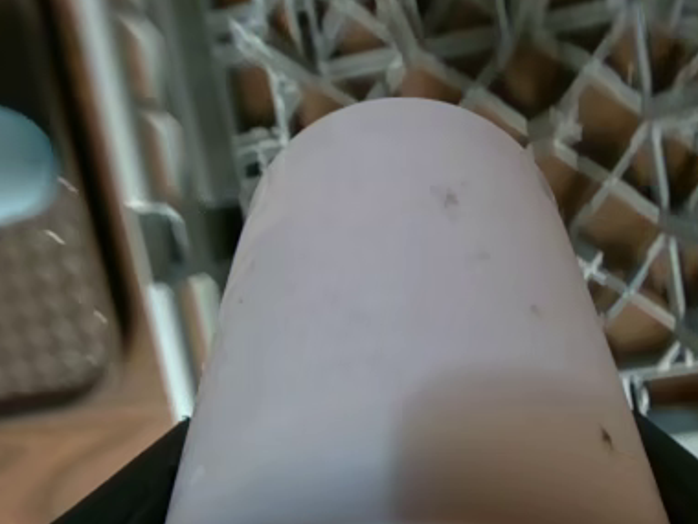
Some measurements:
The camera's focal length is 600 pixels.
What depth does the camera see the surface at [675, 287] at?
Close to 274mm.
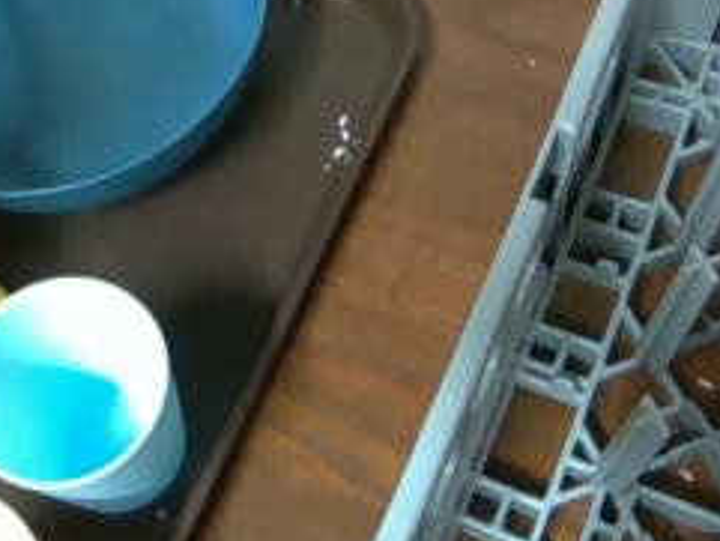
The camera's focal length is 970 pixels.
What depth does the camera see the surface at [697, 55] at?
Close to 452mm.
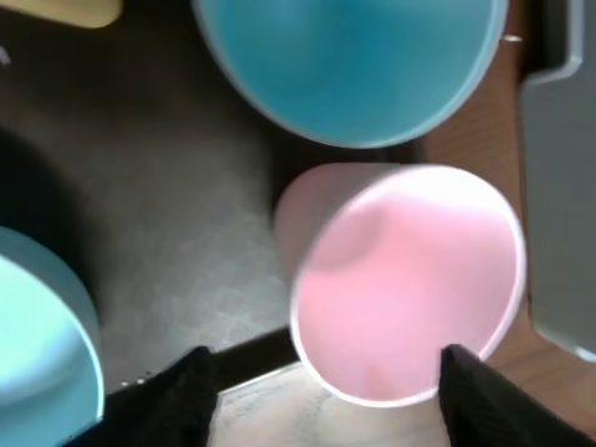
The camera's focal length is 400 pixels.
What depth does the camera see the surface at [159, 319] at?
Close to 190mm.
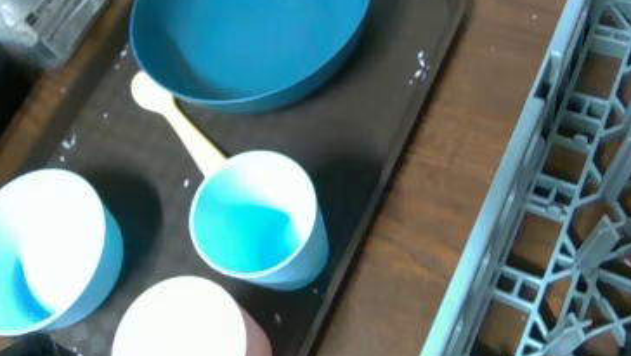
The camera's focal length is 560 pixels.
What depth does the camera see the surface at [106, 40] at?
Close to 528mm.
